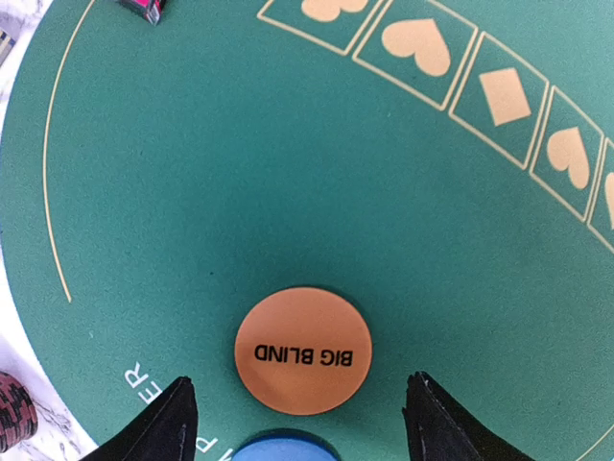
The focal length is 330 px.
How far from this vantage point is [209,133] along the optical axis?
0.12 metres

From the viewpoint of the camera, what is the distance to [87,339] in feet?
0.37

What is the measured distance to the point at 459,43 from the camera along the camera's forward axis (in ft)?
0.40

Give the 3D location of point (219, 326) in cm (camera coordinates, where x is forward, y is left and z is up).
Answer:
(11.5, 2.9, -3.6)

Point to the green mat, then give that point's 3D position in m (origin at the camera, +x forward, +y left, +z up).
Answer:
(240, 144), at (0.119, 0.022, 0.031)

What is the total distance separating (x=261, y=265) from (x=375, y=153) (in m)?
0.06

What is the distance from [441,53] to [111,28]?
0.505ft

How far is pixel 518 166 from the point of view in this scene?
11.9cm

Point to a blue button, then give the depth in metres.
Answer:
[283, 449], 0.110 metres

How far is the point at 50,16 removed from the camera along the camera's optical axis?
12.3cm

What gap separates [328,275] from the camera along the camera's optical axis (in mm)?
116

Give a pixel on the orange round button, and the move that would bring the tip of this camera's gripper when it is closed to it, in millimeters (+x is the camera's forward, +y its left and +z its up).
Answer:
(302, 351), offset (18, 0, 9)

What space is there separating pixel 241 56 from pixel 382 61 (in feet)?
0.19

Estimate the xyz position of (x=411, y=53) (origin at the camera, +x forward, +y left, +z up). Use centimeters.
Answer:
(12.1, -4.7, 7.4)

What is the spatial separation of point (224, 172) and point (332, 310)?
2.48 inches

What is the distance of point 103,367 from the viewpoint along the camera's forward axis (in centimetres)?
11.3

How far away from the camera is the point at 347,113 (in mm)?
119
